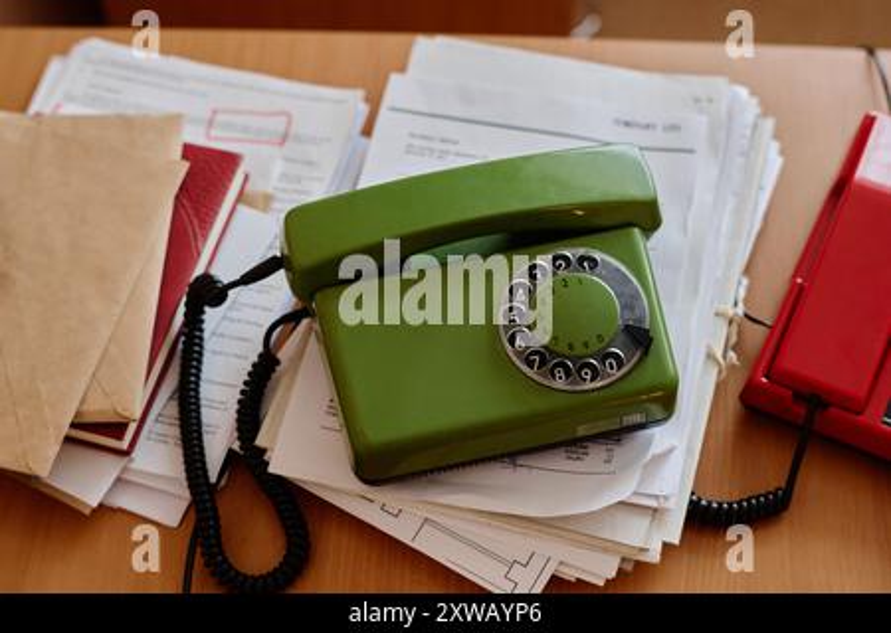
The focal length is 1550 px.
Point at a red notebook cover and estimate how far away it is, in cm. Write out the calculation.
Pixel: (179, 268)
Edge pixels: (115, 450), (226, 153)
Size in the image = √((226 − 115)² + (450 − 153)²) = 317 px
Actual size ≈ 18.4 cm
Depth = focal length × actual size / size in the image = 1550 × 18.4 / 317 = 90.0 cm
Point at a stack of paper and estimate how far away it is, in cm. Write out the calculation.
Pixel: (692, 279)
Edge pixels: (482, 584), (628, 70)
Size in the image = √((628 − 482)² + (584 − 70)²) = 534 px
Actual size ≈ 29.9 cm
Depth = focal length × actual size / size in the image = 1550 × 29.9 / 534 = 86.8 cm
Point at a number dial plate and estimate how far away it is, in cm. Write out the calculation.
Pixel: (589, 361)
Edge pixels: (499, 329), (648, 319)
Size in the image = √((648 − 499)² + (329 − 319)²) = 149 px
Actual size ≈ 7.6 cm
Depth = focal length × actual size / size in the image = 1550 × 7.6 / 149 = 79.1 cm
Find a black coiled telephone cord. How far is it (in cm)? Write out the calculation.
Pixel: (246, 440)
Edge pixels: (214, 277), (254, 590)
Size in the image = √((254 − 214)² + (590 − 277)²) = 316 px
Actual size ≈ 16.9 cm
Depth = focal length × actual size / size in the image = 1550 × 16.9 / 316 = 82.9 cm
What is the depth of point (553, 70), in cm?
95.5
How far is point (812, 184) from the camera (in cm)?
91.6
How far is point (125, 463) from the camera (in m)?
0.843
